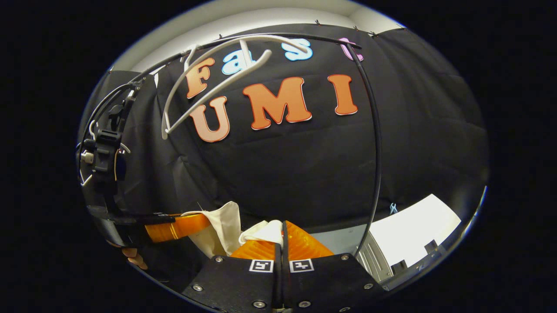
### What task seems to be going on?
Possibly handling a white cloth or garment

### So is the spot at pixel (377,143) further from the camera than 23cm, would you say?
yes

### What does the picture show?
A fisheye view shows a gripper with orange fingers and black-and-white square markers near some white material, in front of a black curtain with colourful letters reading "Fast UMI".

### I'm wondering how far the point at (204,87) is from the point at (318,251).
around 106.6cm

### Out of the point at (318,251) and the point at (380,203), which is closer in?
the point at (318,251)

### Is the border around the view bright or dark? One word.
Dark

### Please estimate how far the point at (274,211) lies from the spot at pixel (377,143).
around 93.2cm

